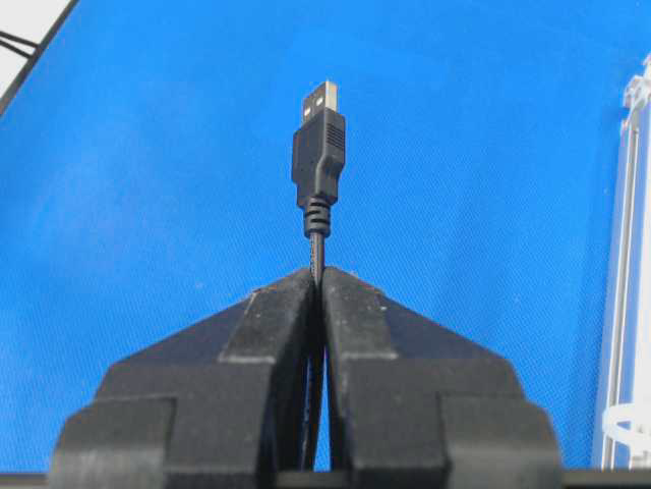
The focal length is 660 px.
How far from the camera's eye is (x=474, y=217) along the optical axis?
0.889 feet

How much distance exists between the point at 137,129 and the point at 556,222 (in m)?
0.185

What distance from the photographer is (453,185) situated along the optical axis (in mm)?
278

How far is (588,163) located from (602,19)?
0.095 metres

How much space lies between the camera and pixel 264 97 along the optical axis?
0.997 feet

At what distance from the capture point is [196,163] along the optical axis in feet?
0.938

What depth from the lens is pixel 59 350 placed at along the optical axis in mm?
241

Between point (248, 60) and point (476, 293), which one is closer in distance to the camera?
point (476, 293)

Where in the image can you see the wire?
(317, 153)

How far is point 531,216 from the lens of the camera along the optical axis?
0.891 ft

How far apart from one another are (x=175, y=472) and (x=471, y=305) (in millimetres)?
191

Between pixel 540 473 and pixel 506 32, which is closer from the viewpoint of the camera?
pixel 540 473

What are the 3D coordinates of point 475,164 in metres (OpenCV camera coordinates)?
(0.066, -0.038, 0.283)

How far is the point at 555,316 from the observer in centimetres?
25.2

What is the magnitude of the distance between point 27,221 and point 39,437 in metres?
0.090

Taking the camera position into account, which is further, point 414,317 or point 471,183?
point 471,183

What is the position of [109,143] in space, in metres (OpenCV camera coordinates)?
(-0.093, -0.049, 0.291)

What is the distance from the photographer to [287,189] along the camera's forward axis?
0.280m
